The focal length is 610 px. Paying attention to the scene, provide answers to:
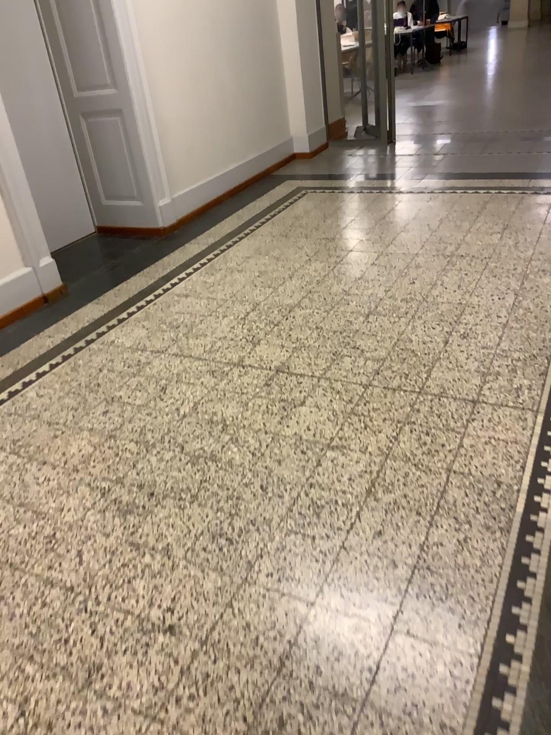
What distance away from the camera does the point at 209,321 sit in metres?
3.09

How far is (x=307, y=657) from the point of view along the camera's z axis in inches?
55.3

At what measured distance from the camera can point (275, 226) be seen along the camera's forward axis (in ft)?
14.3

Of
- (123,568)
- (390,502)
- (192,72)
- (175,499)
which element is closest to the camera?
(123,568)

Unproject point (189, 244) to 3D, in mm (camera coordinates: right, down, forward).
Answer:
(-587, -800, 4227)

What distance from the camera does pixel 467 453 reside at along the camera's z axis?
6.46ft

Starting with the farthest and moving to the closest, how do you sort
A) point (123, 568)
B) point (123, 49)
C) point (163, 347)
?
point (123, 49)
point (163, 347)
point (123, 568)

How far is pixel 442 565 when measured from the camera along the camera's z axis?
1592mm

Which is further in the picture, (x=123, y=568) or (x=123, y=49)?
(x=123, y=49)

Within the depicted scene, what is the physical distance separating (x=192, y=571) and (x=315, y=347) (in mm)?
1289

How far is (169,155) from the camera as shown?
4.48 metres

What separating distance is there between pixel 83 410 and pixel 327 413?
39.2 inches

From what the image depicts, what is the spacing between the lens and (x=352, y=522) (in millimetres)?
1764

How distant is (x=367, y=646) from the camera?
1412 mm

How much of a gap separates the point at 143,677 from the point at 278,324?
1.83m

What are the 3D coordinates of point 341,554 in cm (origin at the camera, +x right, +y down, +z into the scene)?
(18, 53, 166)

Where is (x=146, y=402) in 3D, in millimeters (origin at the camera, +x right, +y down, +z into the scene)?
(-519, 172, 2479)

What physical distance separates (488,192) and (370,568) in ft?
12.1

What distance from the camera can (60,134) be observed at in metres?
4.35

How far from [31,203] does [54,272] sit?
0.66m

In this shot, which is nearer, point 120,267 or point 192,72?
point 120,267

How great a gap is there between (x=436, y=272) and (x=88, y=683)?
2.61m
